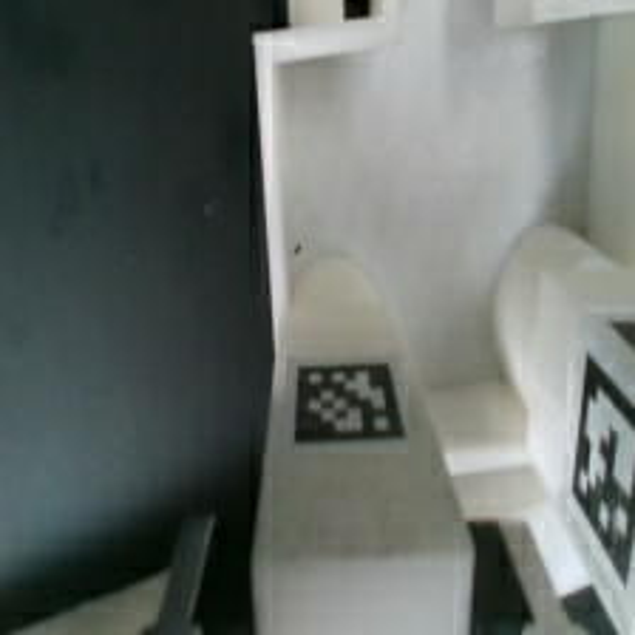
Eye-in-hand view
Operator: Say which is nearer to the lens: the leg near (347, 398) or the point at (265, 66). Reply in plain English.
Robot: That's the leg near (347, 398).
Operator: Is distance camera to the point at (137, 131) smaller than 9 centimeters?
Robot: No.
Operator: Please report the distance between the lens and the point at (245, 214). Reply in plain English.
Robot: Roughly 14.3 centimeters.
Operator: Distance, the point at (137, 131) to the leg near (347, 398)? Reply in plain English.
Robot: The distance is about 9.3 centimeters.
